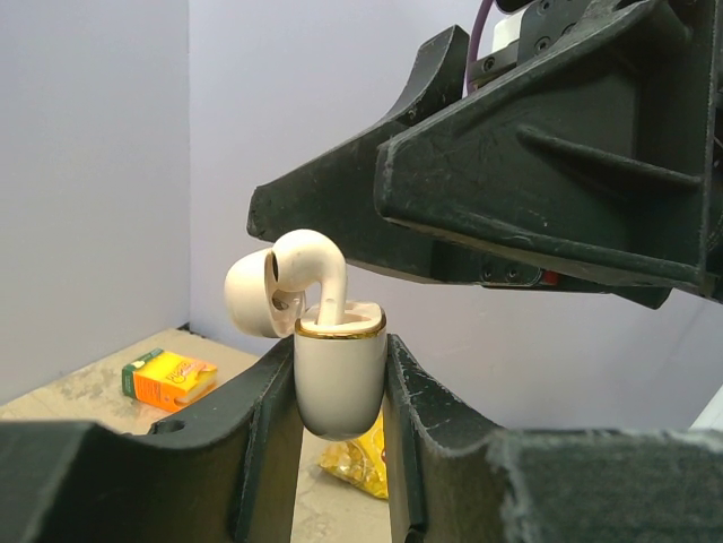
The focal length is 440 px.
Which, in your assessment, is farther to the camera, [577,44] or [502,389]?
[502,389]

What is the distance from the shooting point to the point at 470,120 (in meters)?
0.08

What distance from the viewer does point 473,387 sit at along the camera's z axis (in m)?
0.72

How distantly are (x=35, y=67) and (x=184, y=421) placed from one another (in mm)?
671

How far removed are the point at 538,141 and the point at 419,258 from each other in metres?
0.07

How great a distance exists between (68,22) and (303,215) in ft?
2.17

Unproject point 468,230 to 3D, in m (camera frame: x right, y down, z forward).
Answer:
(0.018, -0.008, 0.079)

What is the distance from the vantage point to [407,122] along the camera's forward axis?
0.15 meters

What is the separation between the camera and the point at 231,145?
0.78 m

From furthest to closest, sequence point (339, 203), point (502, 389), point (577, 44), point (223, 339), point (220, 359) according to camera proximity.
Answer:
1. point (223, 339)
2. point (220, 359)
3. point (502, 389)
4. point (339, 203)
5. point (577, 44)

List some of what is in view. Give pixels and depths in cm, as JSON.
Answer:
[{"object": "charging case", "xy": [340, 386], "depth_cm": 10.1}]

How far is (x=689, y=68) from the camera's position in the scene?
10.4 centimetres

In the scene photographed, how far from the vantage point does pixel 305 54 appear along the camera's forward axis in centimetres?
68.9

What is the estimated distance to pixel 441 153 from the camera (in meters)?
0.08

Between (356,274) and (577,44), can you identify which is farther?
(356,274)

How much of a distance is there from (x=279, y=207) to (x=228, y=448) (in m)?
0.07

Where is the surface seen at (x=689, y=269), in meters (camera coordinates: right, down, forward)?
(0.071, -0.001, 0.096)

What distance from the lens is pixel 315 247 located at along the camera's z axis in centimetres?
10.6
